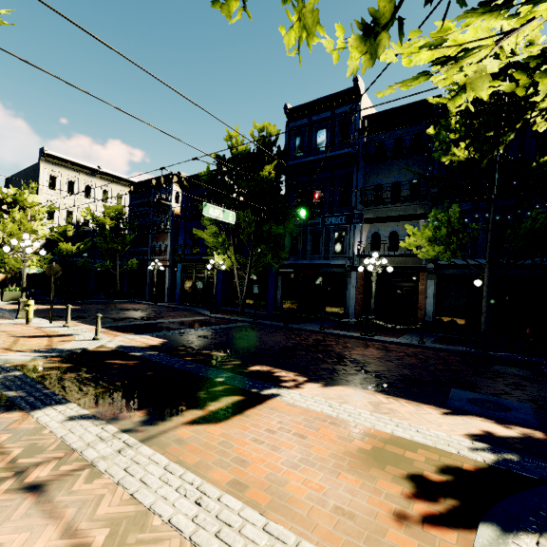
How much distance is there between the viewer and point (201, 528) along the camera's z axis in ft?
8.39

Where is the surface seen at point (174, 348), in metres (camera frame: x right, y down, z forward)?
(-3.16, 2.39, 9.55)

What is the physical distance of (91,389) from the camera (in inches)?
221

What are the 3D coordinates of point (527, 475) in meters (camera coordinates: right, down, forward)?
(3.08, 2.46, 3.65)

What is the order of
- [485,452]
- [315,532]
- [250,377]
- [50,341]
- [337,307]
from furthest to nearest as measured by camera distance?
[337,307], [50,341], [250,377], [485,452], [315,532]

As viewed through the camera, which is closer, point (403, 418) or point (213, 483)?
point (213, 483)

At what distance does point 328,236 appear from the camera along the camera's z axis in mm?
19244

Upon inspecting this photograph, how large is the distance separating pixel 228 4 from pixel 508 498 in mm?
5042

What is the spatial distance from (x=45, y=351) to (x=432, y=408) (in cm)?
949

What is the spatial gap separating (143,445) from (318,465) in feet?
7.30

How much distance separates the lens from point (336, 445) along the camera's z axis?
4.08 m

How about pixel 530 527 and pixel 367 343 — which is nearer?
pixel 530 527

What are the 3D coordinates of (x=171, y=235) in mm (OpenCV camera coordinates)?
(-9501, -3436, 28280)

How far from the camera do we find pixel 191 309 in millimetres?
21969

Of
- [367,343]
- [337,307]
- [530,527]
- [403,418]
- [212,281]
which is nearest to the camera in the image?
[530,527]

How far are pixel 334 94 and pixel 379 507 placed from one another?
2132cm

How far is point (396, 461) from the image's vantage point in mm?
3794

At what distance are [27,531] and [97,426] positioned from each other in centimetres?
185

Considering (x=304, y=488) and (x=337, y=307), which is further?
(x=337, y=307)

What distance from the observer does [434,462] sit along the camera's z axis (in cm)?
380

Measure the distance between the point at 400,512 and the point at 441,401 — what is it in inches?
151

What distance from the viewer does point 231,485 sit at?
314cm

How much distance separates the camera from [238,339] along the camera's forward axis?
1161cm
